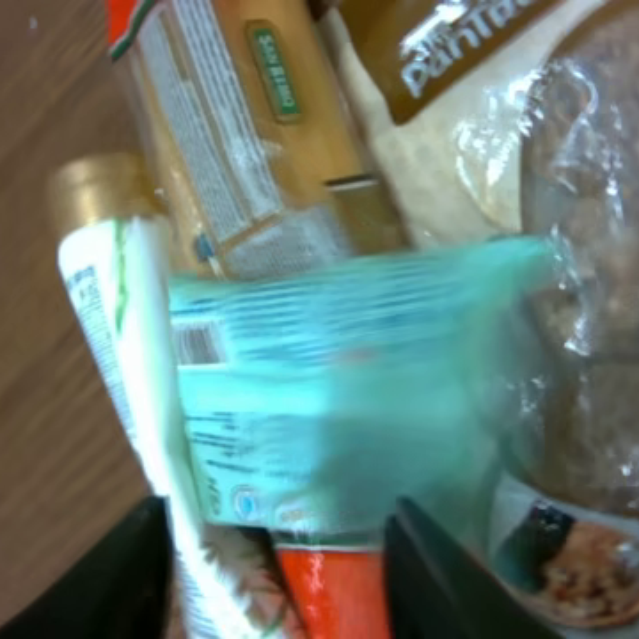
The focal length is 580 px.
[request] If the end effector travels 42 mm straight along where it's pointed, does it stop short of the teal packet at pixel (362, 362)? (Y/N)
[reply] Y
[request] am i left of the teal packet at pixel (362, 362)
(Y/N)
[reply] Y
